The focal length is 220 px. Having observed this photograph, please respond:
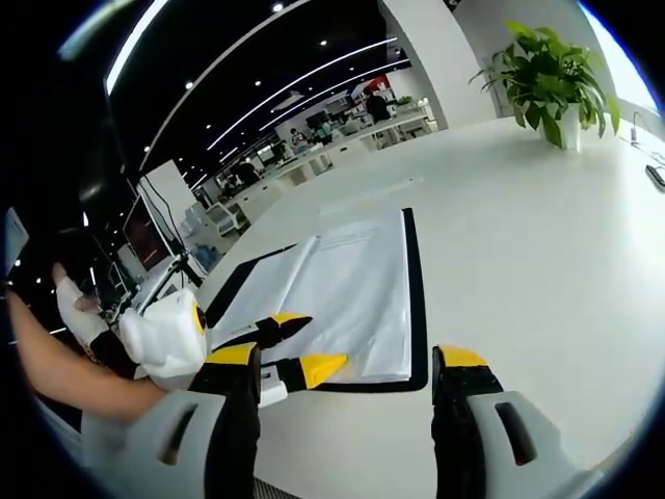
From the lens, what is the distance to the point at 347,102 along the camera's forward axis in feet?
13.74

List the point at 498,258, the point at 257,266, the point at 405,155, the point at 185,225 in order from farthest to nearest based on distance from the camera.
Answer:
the point at 185,225, the point at 405,155, the point at 257,266, the point at 498,258

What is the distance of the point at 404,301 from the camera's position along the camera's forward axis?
0.717ft

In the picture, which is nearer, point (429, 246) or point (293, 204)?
point (429, 246)

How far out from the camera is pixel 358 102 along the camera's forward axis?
416.6 cm

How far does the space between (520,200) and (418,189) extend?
0.23 meters

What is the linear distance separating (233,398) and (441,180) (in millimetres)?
502

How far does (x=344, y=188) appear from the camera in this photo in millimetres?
692

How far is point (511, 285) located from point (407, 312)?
11.6 cm

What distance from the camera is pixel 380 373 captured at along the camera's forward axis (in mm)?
165

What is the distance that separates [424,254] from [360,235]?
0.13 meters

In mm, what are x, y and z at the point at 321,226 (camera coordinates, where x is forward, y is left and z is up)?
(519, 47, 67)

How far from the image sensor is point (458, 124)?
2.02 m

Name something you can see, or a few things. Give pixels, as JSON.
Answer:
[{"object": "potted plant", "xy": [540, 72]}]

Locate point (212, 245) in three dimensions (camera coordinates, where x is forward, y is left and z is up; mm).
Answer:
(3333, 2233, 146)

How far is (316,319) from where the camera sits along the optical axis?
10.13 inches

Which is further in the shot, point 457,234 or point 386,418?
point 457,234

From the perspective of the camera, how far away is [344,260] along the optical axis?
33.5 cm
